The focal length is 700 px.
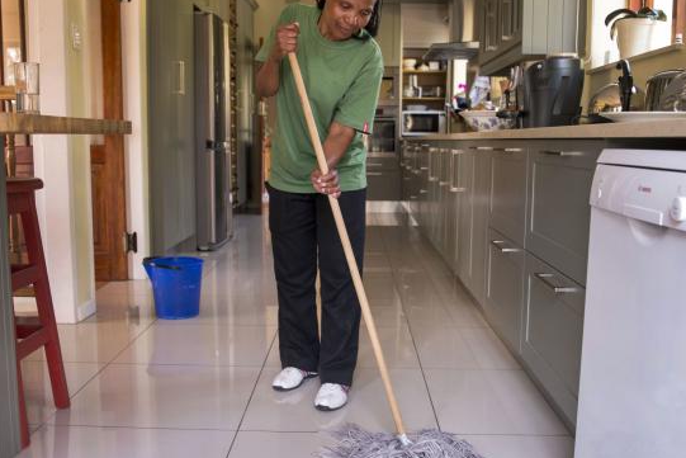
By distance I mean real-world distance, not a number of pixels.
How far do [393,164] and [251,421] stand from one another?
6.06 metres

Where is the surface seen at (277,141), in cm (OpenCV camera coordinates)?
(-21, -28, 224)

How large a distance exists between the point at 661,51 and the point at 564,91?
383 mm

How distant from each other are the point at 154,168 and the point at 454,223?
5.75ft

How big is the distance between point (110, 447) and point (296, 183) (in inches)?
36.6

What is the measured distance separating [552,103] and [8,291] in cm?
217

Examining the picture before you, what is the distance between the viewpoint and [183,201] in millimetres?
4591

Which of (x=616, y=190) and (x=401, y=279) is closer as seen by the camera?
(x=616, y=190)

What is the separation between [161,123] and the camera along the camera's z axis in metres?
4.09

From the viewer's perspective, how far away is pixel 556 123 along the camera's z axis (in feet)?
9.65

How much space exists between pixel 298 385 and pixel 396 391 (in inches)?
12.7

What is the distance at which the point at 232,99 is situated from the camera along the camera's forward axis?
616 centimetres

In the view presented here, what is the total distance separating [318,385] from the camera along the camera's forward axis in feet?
7.67

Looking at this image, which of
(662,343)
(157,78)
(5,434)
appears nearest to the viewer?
(662,343)

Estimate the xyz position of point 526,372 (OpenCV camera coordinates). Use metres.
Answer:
(0.65, 0.51, 2.49)

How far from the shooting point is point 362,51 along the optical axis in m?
2.05

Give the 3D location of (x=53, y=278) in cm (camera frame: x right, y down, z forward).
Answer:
(-127, 22, 303)

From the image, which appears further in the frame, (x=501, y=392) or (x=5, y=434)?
(x=501, y=392)

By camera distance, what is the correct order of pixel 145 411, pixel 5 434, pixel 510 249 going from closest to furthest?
pixel 5 434, pixel 145 411, pixel 510 249

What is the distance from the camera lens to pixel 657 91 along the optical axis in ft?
6.72

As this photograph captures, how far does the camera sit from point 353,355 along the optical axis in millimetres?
2246

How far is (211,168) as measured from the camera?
4923 millimetres

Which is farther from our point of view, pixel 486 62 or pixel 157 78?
pixel 486 62
